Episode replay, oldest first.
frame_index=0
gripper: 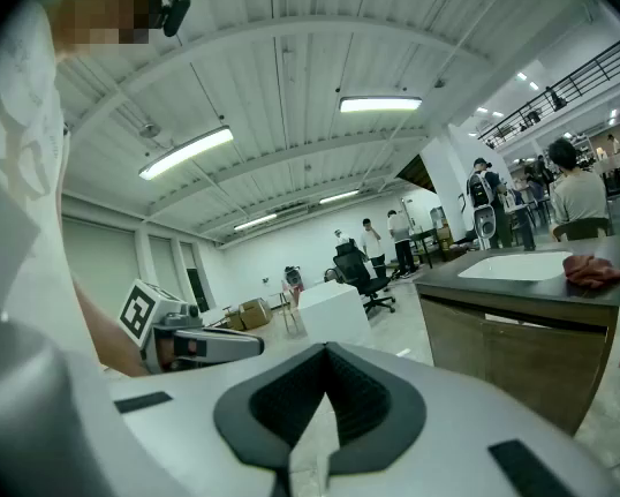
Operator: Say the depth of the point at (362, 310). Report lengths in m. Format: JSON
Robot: {"result_m": 1.98}
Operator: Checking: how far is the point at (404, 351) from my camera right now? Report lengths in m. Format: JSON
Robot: {"result_m": 1.27}
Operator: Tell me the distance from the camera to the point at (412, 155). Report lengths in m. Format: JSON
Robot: {"result_m": 3.58}
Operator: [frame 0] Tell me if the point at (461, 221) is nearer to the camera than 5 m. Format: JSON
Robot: {"result": true}
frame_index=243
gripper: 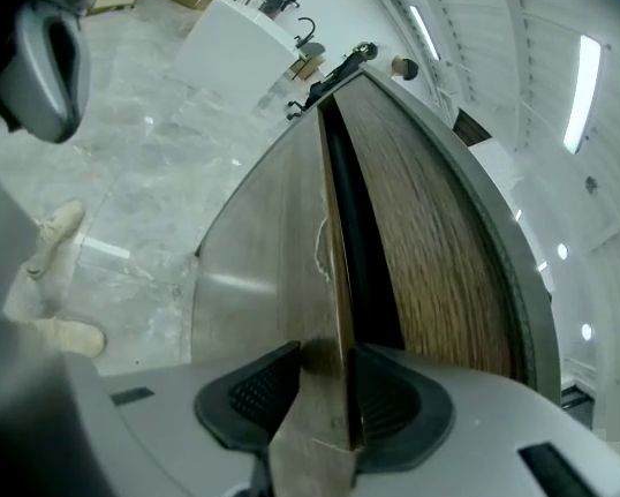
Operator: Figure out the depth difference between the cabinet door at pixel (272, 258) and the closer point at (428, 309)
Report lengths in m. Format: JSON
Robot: {"result_m": 0.08}
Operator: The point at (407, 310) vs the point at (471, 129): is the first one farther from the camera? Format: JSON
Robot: {"result": false}
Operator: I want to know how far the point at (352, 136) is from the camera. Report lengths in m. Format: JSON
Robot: {"result_m": 0.15}
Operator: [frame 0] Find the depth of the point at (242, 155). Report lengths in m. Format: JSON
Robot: {"result_m": 2.52}
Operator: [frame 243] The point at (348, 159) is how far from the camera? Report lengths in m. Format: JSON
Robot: {"result_m": 0.15}
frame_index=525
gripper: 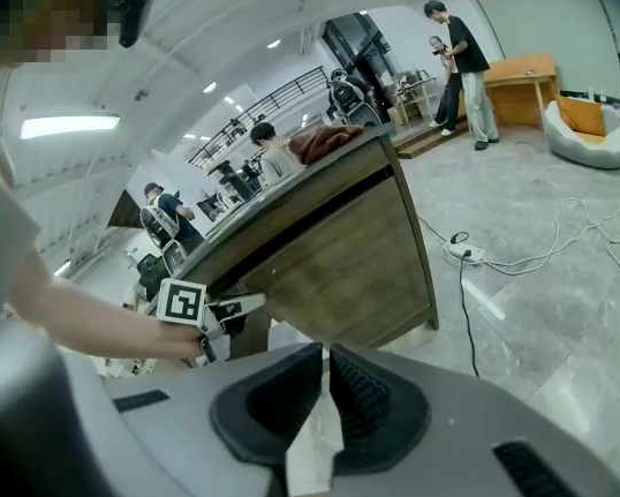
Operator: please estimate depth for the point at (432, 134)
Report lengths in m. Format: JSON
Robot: {"result_m": 2.19}
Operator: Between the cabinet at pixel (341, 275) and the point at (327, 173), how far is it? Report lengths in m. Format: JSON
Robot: {"result_m": 0.23}
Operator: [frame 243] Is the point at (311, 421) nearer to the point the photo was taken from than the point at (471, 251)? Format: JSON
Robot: {"result": false}
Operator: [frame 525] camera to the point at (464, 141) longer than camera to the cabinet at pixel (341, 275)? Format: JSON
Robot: {"result": true}
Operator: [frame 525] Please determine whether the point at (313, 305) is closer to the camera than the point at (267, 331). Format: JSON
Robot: {"result": true}
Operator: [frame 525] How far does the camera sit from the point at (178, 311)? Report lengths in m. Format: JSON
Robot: {"result_m": 0.22}
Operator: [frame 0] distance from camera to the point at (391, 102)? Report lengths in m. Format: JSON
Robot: {"result_m": 1.70}
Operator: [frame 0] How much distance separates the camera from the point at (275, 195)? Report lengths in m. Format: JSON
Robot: {"result_m": 4.30}
